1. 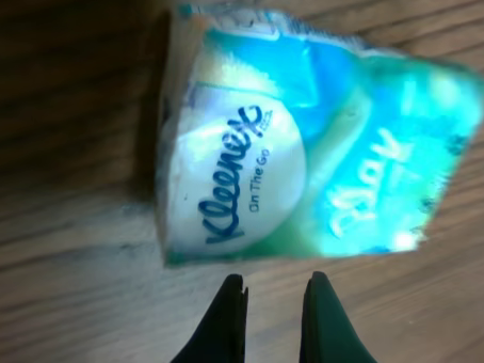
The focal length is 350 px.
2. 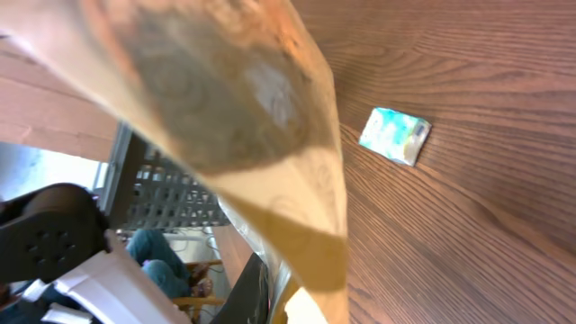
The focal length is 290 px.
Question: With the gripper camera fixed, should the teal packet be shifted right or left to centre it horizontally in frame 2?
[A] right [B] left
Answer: B

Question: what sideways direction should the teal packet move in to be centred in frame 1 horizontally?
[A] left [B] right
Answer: A

